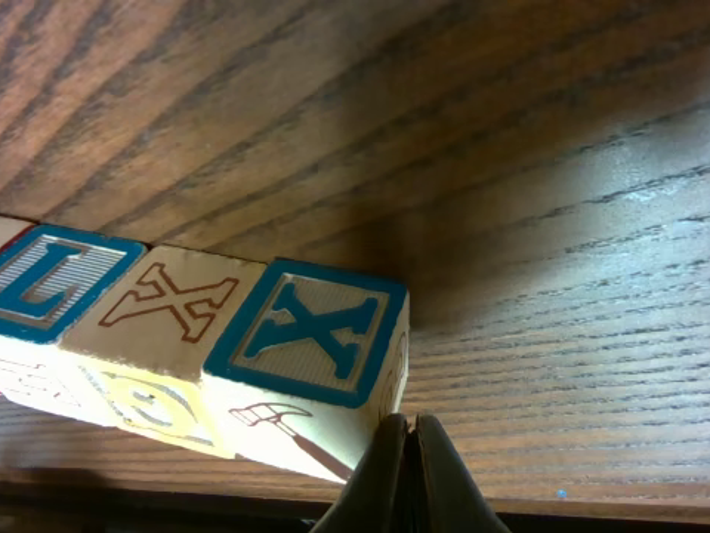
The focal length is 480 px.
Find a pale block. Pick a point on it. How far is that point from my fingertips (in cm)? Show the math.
Where the fingertips would meet: at (407, 441), depth ≈ 9.5 cm
Pale block: at (9, 310), depth ≈ 9.4 cm
Ahead = object depth - fingertip depth = 9.4 - 9.5 = -0.1 cm
Right of the fingertips ≈ -7.8 cm
Down from the fingertips ≈ -2.6 cm
Distance = √(ahead² + right² + down²) = √((-0.1)² + (-7.8)² + (-2.6)²) = 8.2 cm
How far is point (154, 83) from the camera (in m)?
0.079
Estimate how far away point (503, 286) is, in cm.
9.0
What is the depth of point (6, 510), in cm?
28.5
